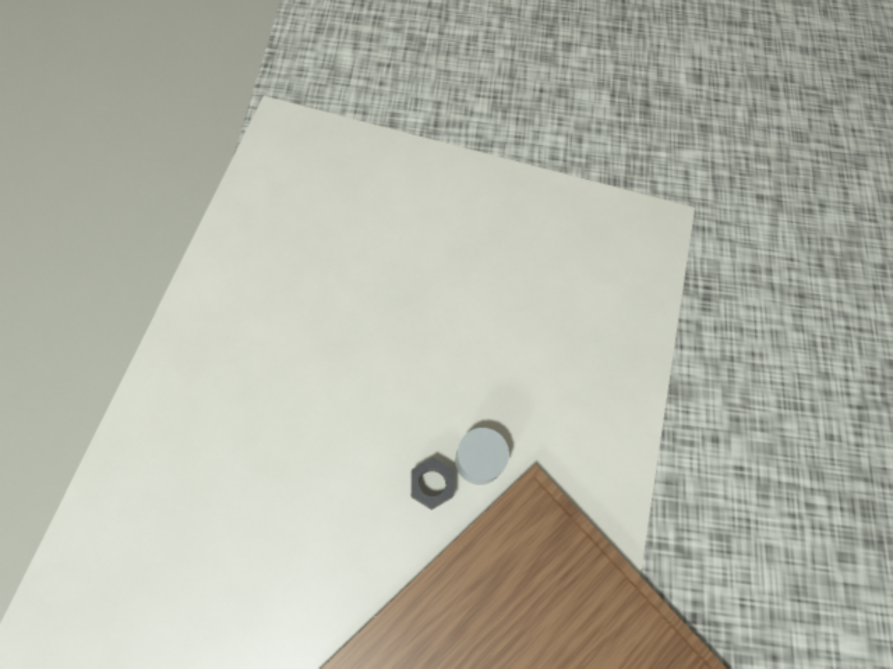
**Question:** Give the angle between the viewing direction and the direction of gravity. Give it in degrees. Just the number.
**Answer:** 21

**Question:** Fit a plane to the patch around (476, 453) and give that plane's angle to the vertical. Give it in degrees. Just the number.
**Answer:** 90

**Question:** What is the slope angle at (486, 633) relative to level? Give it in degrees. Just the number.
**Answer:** 0

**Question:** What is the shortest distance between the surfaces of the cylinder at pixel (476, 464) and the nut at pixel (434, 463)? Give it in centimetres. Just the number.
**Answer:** 0.4

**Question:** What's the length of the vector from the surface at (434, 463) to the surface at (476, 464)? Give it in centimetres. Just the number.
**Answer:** 3.3

